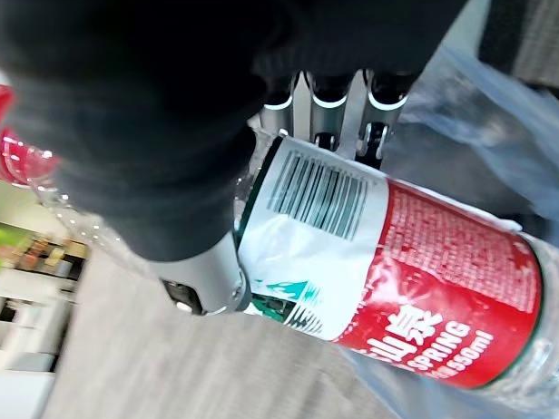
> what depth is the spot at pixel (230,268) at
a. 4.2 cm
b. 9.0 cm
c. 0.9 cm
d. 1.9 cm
b
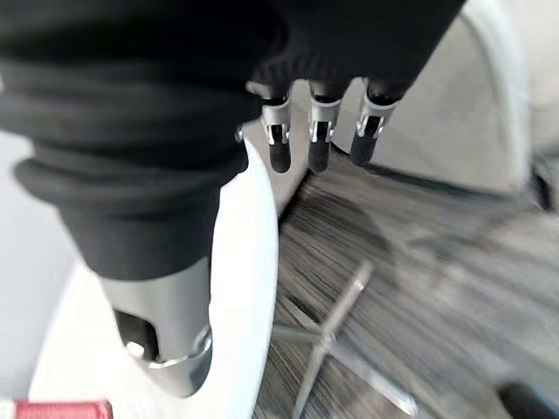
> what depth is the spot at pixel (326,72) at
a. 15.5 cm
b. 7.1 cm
b
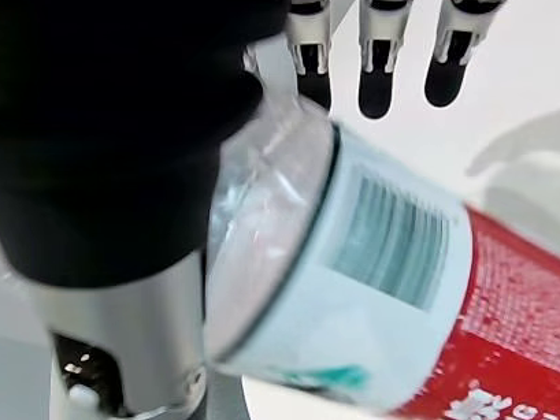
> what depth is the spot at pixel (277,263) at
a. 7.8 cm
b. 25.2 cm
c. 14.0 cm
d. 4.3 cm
a
